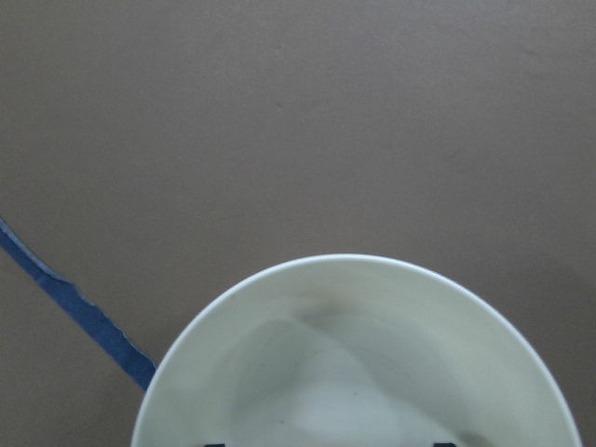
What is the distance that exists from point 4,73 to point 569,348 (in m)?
0.275

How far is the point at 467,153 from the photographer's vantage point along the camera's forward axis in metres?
0.196

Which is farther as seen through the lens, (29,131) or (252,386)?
(29,131)

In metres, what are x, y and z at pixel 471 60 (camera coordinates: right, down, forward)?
(0.083, -0.080, 0.207)

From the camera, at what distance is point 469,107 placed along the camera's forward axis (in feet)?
0.661

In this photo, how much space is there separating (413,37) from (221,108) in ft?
0.326

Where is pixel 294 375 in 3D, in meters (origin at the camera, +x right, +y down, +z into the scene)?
(-0.001, 0.058, 0.167)

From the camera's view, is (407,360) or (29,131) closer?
(407,360)

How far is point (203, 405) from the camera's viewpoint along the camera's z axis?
0.509ft

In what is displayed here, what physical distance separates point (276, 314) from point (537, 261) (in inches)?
4.49

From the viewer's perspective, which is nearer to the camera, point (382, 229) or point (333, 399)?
point (333, 399)

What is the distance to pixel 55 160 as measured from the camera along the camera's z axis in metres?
0.190

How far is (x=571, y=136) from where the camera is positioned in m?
0.199

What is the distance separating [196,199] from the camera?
0.187 m

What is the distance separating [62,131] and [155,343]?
0.338ft

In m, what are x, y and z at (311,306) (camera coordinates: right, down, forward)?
(0.005, 0.031, 0.167)

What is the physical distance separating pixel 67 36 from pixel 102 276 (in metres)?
0.117

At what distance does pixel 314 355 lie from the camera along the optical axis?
0.554ft

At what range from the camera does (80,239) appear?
0.596 ft

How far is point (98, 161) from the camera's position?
0.623ft

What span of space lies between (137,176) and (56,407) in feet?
0.318
